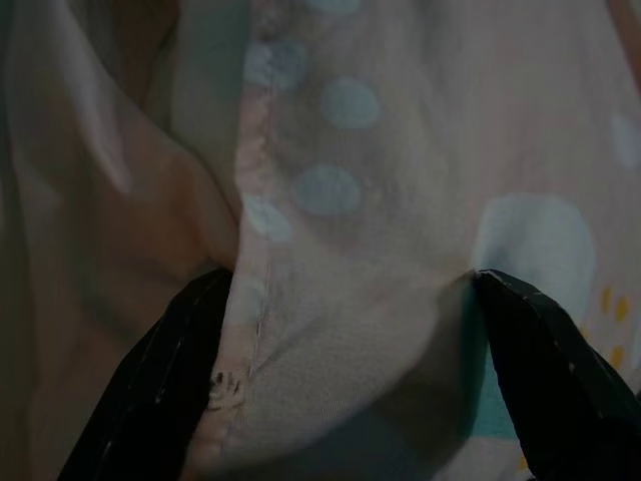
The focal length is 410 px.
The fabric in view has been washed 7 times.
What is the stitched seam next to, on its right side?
Light-coloured round spots are printed on the cloth just to the right of the seam.
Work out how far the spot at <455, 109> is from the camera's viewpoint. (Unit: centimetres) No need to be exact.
roughly 10 centimeters
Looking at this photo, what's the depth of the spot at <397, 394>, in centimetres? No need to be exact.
roughly 10 centimeters
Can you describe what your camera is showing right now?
A dim close-up of pale pinkish fabric with a stitched edge and printed shapes, with two black gripper fingers reaching in from the bottom.
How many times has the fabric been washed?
The fabric has been washed 7 times.
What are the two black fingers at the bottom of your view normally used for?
They are used for gripping and holding objects.
